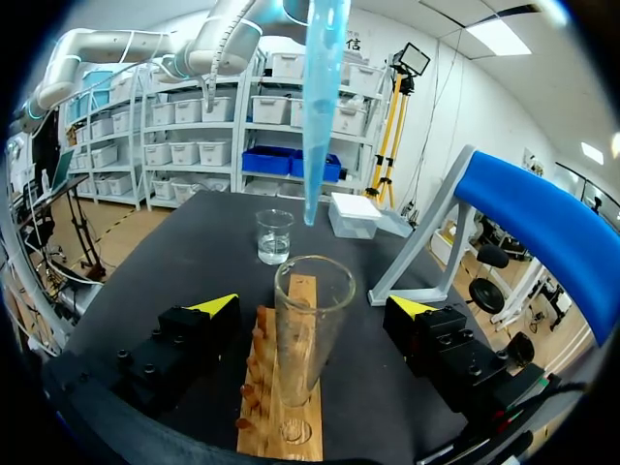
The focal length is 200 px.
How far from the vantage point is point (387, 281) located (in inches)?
11.24

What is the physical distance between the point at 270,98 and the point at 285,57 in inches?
15.46

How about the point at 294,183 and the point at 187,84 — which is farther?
the point at 294,183

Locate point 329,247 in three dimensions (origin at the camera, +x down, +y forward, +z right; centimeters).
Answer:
(4.5, 43.6, 3.3)

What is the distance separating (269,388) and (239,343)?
7.6 cm

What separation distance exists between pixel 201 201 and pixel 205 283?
349mm

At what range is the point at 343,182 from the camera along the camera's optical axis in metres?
1.780

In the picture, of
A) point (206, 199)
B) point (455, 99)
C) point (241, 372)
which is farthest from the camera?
point (455, 99)

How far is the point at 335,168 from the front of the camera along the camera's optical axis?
1.637 metres

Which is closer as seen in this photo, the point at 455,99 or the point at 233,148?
the point at 233,148

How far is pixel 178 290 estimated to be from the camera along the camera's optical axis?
0.854 feet

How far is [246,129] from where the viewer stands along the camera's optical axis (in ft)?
5.266

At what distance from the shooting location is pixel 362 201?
1.736 feet

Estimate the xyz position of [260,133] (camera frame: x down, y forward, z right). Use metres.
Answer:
(-1.026, 2.026, -0.595)

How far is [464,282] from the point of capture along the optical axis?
1.569m

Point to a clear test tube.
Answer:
(310, 330)

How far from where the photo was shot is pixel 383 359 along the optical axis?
0.216 meters

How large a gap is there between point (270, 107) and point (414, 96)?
1.656 metres
